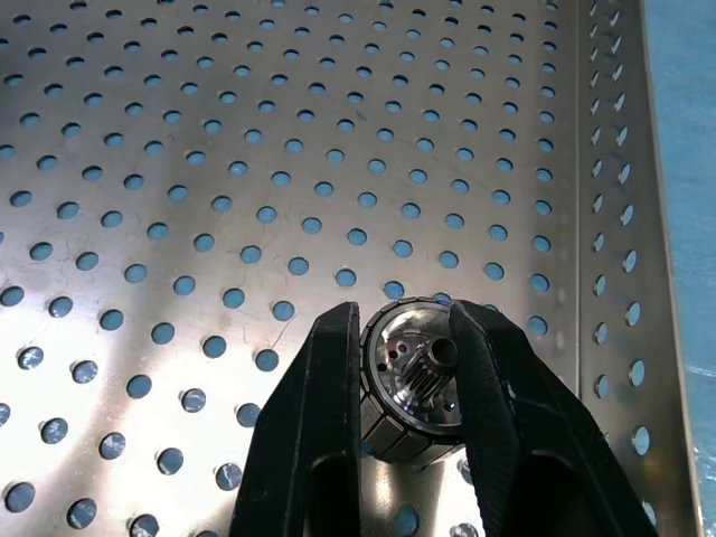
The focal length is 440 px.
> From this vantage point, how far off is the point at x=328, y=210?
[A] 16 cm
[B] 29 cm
[A]
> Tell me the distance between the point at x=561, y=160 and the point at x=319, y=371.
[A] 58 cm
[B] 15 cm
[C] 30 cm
[B]
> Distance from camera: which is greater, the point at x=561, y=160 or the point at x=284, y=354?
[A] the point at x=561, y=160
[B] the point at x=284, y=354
[A]
